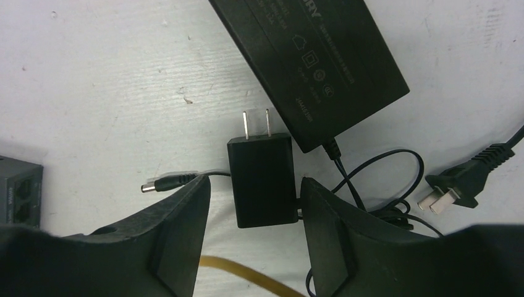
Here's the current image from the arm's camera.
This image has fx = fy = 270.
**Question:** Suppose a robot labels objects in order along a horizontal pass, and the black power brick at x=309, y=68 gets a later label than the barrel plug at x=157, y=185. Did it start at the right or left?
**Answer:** left

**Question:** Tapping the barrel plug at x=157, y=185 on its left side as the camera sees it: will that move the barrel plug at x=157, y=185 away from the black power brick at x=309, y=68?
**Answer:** no

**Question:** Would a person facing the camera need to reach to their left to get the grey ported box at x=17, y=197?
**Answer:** no

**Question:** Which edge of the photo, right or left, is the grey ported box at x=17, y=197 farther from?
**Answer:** right

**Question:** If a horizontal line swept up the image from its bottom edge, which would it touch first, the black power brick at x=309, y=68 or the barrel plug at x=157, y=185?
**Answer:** the barrel plug

